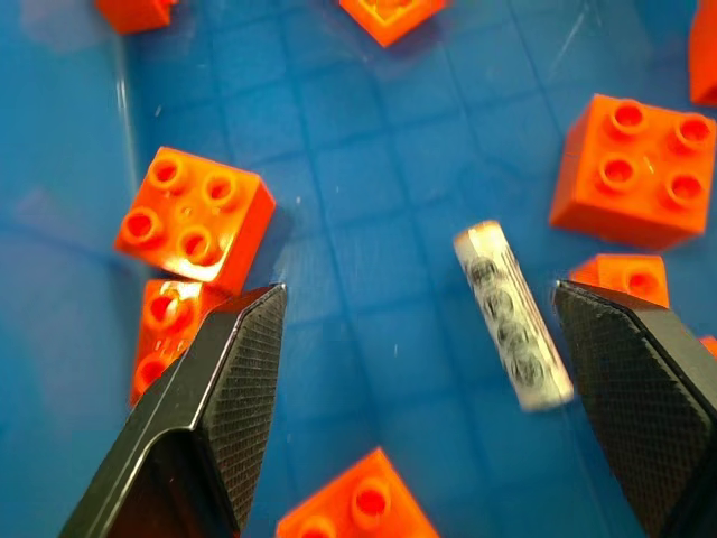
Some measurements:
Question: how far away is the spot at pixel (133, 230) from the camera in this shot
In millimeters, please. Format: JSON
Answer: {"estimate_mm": 120}

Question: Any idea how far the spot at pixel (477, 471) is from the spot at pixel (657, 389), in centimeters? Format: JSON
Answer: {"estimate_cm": 6.5}

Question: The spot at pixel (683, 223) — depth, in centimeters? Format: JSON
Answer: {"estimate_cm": 11.0}

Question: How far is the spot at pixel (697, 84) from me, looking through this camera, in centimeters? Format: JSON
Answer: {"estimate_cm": 13.3}

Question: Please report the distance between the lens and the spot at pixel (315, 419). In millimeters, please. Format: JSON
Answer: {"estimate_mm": 124}

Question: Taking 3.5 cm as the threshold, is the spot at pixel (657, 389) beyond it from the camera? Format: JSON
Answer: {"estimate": true}

